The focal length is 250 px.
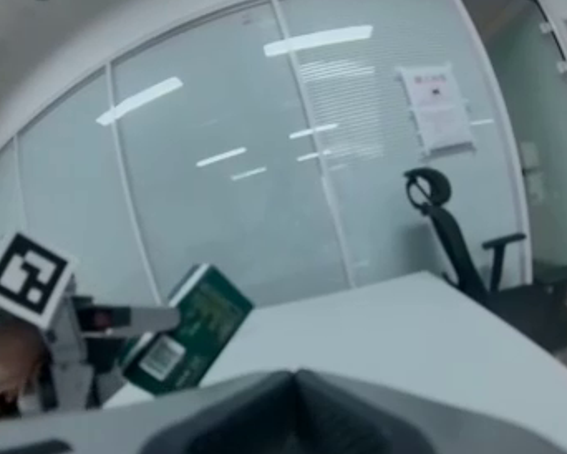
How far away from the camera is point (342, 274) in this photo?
121.8cm

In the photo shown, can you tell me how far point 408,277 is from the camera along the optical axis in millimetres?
875

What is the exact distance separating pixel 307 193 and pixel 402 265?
1.998 ft

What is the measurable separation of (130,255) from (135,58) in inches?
48.38

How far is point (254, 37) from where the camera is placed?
1211mm

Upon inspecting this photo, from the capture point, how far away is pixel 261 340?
705 millimetres

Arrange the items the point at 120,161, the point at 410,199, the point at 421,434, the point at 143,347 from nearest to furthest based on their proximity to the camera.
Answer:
the point at 421,434 → the point at 143,347 → the point at 410,199 → the point at 120,161

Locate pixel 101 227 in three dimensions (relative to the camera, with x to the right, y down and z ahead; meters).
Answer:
(-1.132, -0.013, 1.374)

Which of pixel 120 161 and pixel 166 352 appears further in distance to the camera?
pixel 120 161

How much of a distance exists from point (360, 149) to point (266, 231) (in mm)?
620

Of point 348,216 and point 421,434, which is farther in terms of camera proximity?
point 348,216

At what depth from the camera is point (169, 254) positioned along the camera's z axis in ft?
4.340

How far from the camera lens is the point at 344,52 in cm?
116.2

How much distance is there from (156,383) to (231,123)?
1.256 meters

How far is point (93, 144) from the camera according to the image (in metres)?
1.357

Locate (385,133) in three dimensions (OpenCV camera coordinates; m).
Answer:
(0.503, -0.475, 1.162)

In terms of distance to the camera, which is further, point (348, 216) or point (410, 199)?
point (348, 216)

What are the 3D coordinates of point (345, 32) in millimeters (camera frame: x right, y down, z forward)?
(322, -1060, 1154)

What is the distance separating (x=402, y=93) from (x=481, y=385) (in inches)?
51.38

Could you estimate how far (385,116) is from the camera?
115.7cm

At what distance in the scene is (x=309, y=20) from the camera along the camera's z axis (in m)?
1.173

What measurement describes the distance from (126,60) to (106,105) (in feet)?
1.026

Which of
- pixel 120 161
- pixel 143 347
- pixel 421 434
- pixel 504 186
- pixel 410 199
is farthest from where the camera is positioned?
pixel 120 161
